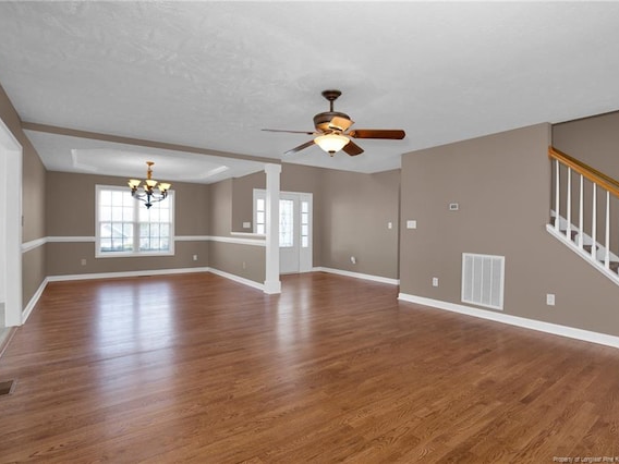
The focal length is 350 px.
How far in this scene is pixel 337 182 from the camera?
9058mm

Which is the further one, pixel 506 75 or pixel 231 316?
pixel 231 316

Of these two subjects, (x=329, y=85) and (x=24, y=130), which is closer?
(x=329, y=85)

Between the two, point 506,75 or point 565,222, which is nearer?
point 506,75

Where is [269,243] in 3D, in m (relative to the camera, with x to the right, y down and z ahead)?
(-0.71, 0.21, 6.39)

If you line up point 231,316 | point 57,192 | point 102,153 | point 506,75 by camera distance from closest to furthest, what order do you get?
point 506,75, point 231,316, point 102,153, point 57,192

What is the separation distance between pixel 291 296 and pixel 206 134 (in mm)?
2944

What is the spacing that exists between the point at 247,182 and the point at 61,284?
429 centimetres

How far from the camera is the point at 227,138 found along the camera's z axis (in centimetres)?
495

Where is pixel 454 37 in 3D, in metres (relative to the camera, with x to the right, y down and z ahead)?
(0.95, -1.26, 2.26)

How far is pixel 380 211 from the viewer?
7.85 m

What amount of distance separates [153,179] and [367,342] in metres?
6.90

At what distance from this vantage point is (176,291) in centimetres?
653

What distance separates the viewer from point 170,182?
8900 mm

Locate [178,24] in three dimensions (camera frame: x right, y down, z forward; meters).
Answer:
(-0.80, -1.27, 2.18)

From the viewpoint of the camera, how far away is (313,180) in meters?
9.38

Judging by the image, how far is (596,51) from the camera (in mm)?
2403

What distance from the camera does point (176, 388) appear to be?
266 cm

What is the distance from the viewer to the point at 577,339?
3702 millimetres

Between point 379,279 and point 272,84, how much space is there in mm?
5580

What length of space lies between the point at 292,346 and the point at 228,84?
2.53 metres

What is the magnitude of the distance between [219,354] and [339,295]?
123 inches

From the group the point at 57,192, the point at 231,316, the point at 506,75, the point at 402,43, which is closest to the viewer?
the point at 402,43
